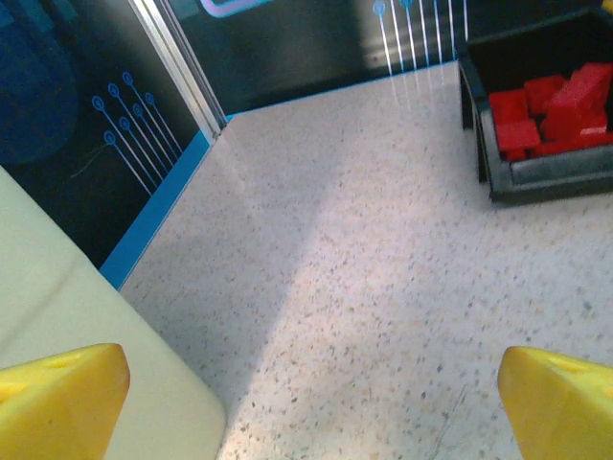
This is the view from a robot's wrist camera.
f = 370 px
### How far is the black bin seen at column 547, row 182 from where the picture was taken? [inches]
10.1

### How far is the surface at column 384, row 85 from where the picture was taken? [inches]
21.0

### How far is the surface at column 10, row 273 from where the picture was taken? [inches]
5.2

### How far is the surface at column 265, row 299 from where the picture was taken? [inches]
12.1

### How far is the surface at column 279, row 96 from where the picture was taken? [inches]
25.1

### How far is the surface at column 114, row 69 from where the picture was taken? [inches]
19.6

